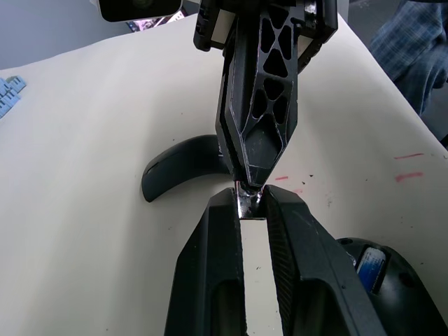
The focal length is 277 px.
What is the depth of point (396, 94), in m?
0.285
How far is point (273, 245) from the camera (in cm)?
8.1
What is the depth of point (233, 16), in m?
0.125
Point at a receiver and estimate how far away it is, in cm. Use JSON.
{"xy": [249, 205], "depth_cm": 9.7}
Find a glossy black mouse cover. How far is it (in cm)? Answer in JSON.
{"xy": [180, 166], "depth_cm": 25.0}
